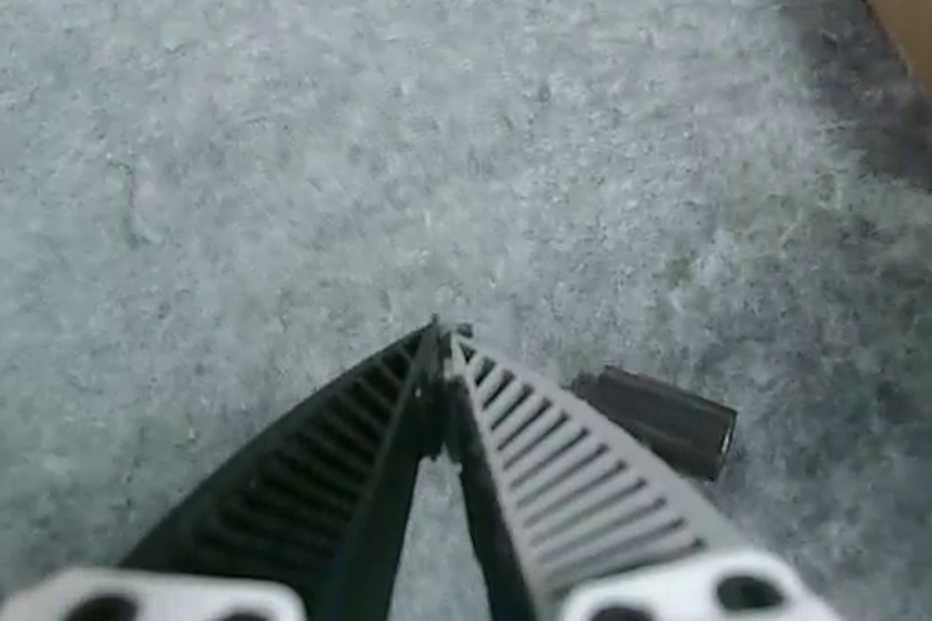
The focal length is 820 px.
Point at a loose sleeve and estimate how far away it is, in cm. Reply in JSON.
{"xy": [656, 419], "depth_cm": 19.1}
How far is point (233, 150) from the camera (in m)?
0.290
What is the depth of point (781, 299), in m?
0.218
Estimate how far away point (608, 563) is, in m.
0.079
